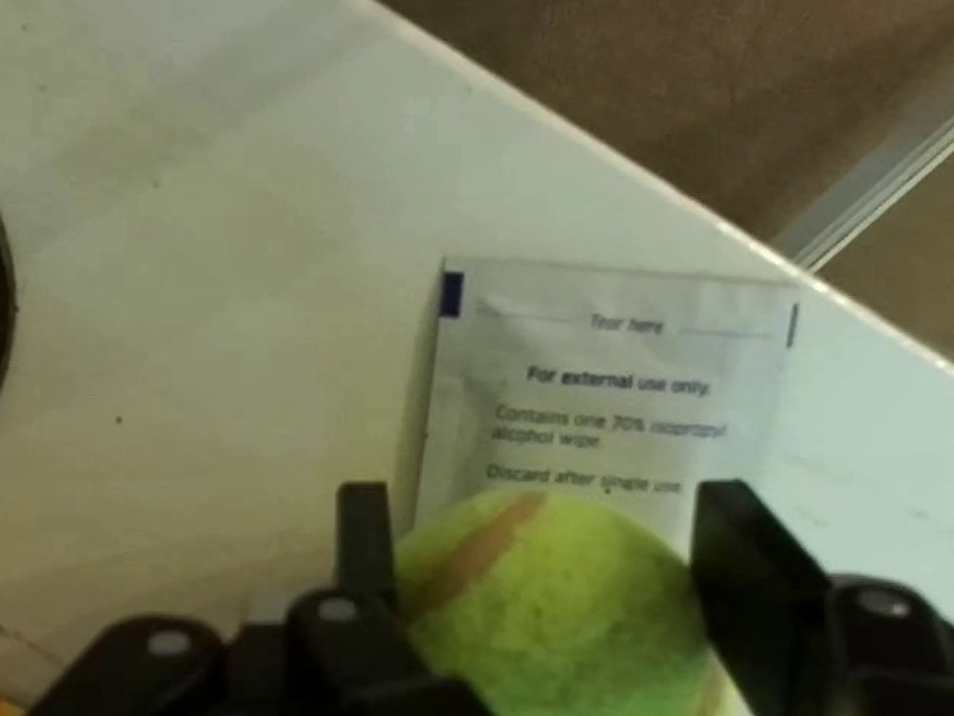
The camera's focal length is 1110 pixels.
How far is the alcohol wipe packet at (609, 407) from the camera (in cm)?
20.3
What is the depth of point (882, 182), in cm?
116.5
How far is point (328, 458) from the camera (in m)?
0.200
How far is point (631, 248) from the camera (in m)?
0.190
